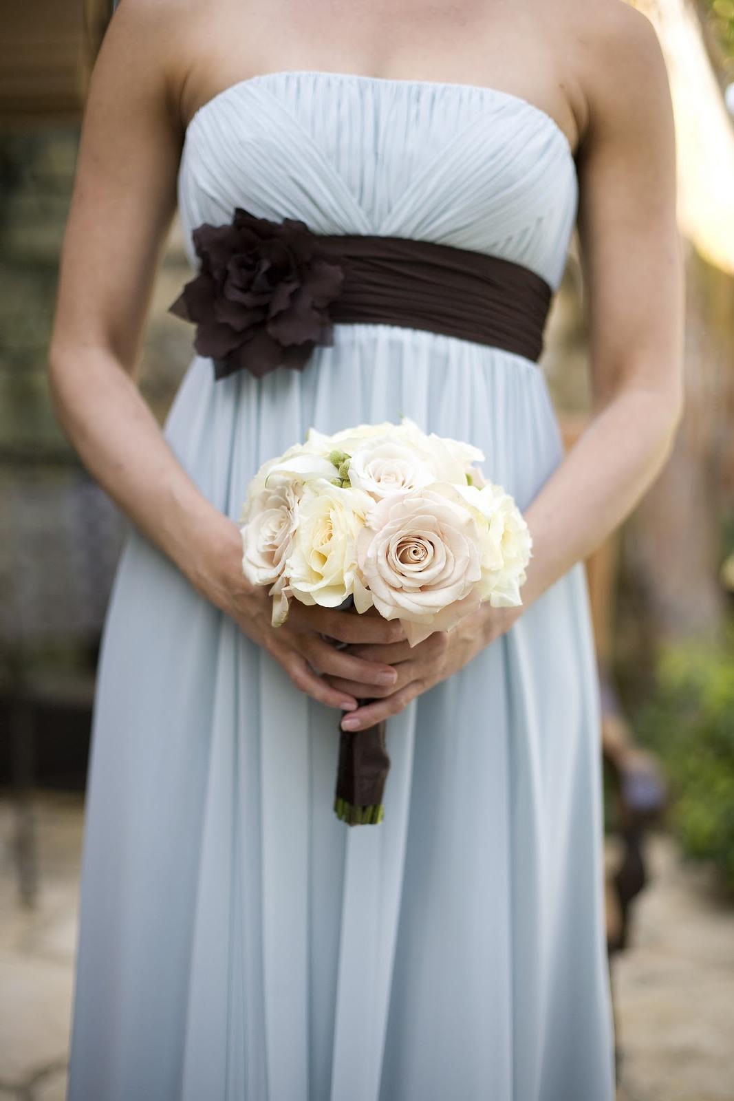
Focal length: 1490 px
i need the depth for the brown decorative object
A. 110.1 centimetres
B. 50.3 centimetres
C. 241.1 centimetres
Answer: A.
How wide must the gripper open to fit around the bouquet?
A. 10.3 centimetres
B. 32.5 centimetres
C. 5.8 centimetres
D. 18.3 centimetres
Answer: D.
Does the brown decorative object measure wider than 30 centimetres across?
A. No
B. Yes
Answer: A.
Is the white rose at (422, 559) more than 4 centimetres wide, edge to edge?
A. Yes
B. No
Answer: A.
Checking: how far is the brown decorative object at (260, 293) from the white rose at (422, 559)?
A. 13.5 centimetres
B. 28.8 centimetres
C. 61.4 centimetres
D. 130.7 centimetres
Answer: B.
